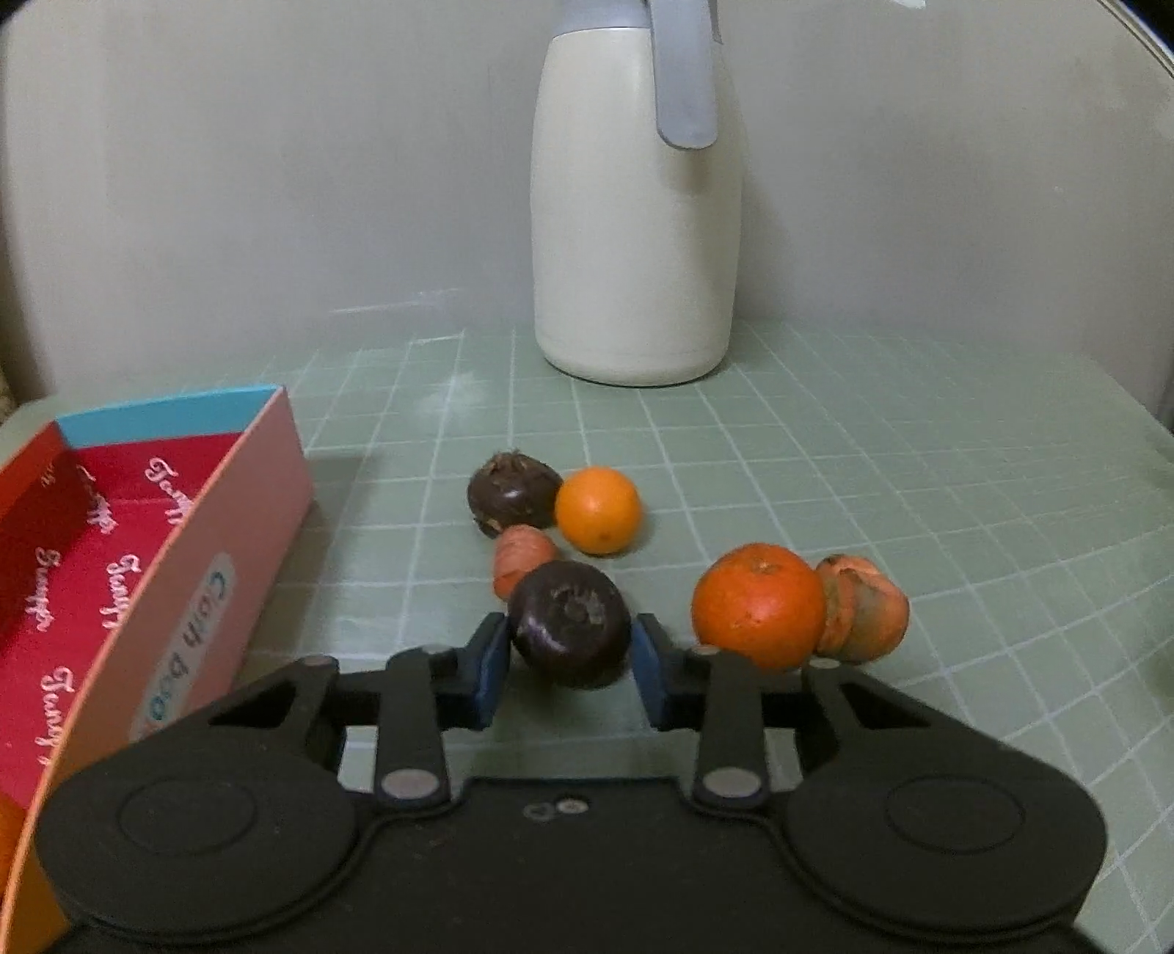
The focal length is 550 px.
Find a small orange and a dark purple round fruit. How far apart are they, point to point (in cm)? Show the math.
Small orange: at (599, 508), depth ≈ 18.6 cm
Dark purple round fruit: at (571, 624), depth ≈ 13.0 cm
Offset across the image ≈ 2.8 cm
Depth offset = 18.6 - 13.0 = 5.6 cm
Distance = √(offset across the image² + depth offset²) = √(2.8² + 5.6²) = 6.3 cm
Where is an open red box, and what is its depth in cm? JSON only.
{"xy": [111, 558], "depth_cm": 18.6}
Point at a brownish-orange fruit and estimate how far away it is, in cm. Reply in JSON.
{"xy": [863, 607], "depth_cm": 14.0}
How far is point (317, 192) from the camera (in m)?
0.354
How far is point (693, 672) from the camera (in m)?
0.100
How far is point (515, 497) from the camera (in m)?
0.201
